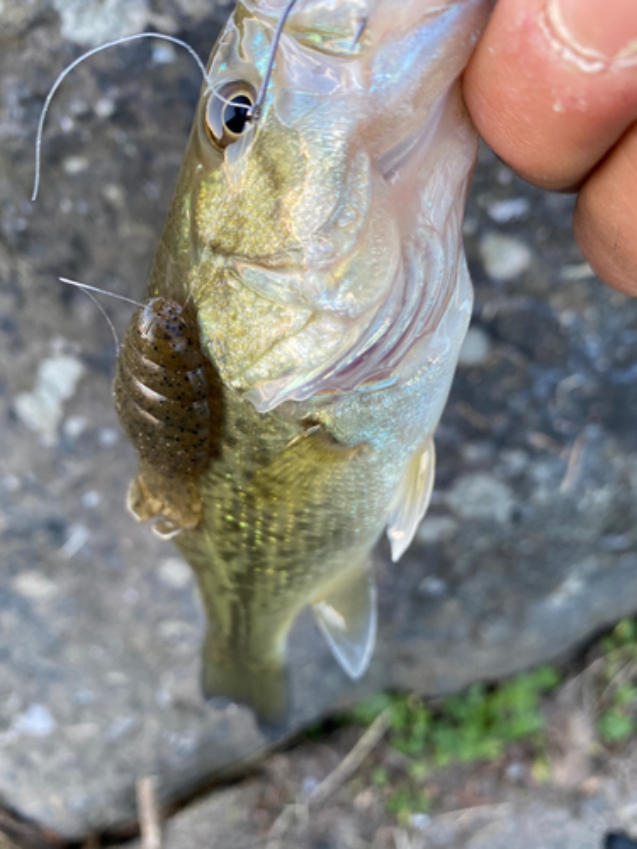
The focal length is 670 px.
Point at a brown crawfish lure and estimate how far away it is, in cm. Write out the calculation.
Pixel: (165, 413)
Edges: (158, 297), (170, 535)
Size in the image = √((170 − 158)² + (535 − 297)²) = 238 px
Physical size ≈ 3.5 cm
Distance from the camera = focal length × physical size / size in the image = 670 × 3.5 / 238 = 9.9 cm
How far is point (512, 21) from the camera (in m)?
0.079
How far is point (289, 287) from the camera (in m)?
0.089
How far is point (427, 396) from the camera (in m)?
0.104
